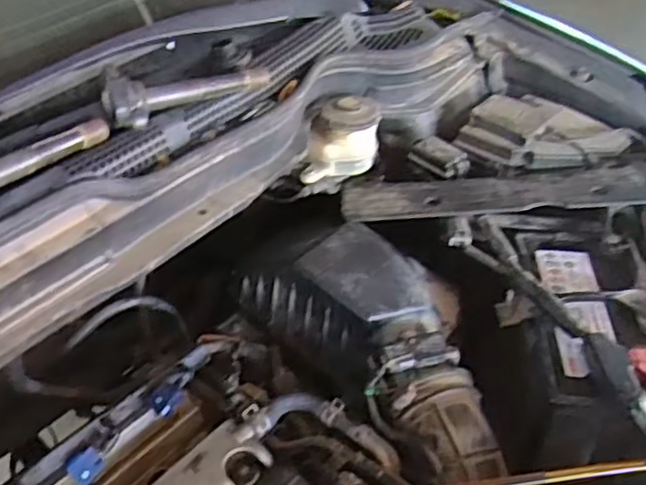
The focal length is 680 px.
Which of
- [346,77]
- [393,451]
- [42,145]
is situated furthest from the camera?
[346,77]

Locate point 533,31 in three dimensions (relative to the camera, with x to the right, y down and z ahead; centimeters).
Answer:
(29.8, -29.9, 97.1)

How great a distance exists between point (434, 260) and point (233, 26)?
38.8 centimetres

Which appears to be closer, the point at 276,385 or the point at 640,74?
the point at 276,385

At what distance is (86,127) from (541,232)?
20.70 inches

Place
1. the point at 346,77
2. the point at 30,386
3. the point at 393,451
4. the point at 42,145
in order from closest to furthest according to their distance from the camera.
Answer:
the point at 42,145 < the point at 393,451 < the point at 30,386 < the point at 346,77

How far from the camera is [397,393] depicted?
67.2 cm

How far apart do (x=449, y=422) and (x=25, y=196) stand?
423 mm

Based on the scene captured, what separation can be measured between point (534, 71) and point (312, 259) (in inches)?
18.28

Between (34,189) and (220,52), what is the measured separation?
27.0cm

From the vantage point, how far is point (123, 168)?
623 millimetres

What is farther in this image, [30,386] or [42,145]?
[30,386]

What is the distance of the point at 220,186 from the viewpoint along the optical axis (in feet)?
2.411

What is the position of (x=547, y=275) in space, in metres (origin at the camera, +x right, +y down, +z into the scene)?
(0.244, 0.036, 0.759)

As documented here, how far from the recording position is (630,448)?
0.647 meters

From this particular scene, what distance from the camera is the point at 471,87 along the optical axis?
38.02 inches

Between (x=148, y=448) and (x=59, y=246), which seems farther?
(x=148, y=448)

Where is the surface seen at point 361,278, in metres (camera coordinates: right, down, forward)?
(0.040, 0.038, 0.732)

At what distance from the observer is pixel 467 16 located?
997 mm

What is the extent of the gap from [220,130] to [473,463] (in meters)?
0.394

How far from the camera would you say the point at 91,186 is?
603 mm

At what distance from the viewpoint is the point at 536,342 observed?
692mm

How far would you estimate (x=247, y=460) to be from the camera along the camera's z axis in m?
0.639
